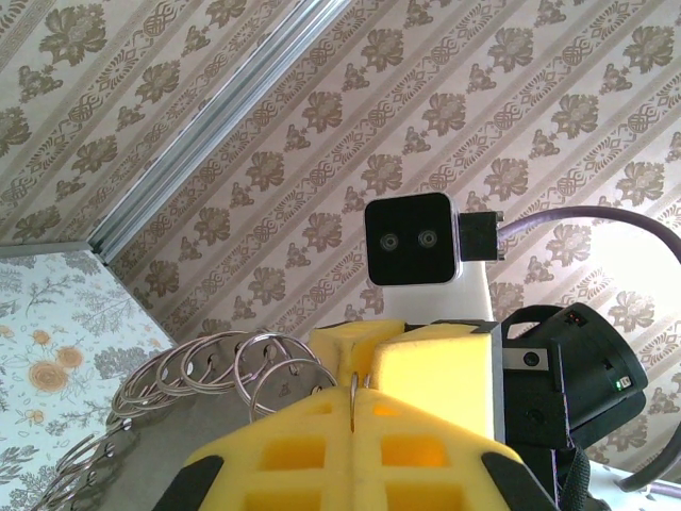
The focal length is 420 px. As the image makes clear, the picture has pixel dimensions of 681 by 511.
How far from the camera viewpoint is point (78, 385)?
0.474m

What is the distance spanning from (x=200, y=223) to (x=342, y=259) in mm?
256

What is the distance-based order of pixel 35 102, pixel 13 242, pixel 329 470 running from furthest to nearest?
pixel 13 242
pixel 35 102
pixel 329 470

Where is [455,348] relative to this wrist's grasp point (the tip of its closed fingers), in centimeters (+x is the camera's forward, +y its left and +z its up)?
(1.4, -2.7, 1.0)

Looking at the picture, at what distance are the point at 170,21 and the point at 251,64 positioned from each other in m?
0.189

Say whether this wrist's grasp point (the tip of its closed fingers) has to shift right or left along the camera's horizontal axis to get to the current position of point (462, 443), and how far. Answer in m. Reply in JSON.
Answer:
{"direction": "right", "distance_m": 0.017}

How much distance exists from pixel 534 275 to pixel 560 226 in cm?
8.5

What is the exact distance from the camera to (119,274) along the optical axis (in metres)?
0.752

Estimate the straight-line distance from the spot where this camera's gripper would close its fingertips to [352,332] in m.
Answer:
0.035

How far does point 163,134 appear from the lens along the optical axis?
25.27 inches

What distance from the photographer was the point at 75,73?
1.434 ft

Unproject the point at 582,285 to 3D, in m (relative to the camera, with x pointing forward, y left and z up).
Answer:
(0.644, -0.373, -0.046)

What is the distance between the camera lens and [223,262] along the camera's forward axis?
0.721 meters

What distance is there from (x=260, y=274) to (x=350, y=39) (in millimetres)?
411

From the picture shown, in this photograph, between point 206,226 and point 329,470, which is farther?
point 206,226

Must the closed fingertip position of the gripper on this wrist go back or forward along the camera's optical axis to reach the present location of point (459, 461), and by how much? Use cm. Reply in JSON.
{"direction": "back", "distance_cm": 3.2}

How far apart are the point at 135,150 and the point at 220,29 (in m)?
0.220

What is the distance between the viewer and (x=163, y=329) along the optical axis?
0.684 metres

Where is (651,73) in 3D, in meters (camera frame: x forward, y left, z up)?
(0.605, -0.453, 0.268)

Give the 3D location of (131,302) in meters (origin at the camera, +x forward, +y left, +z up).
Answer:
(0.655, 0.338, -0.074)

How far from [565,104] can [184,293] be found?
697mm

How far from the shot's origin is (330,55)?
2.183 ft

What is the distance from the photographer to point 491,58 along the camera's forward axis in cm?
63.3

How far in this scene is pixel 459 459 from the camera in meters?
0.063

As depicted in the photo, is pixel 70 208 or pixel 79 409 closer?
pixel 79 409

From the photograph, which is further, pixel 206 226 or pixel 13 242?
pixel 206 226

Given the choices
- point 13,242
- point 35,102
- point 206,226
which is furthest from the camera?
point 206,226
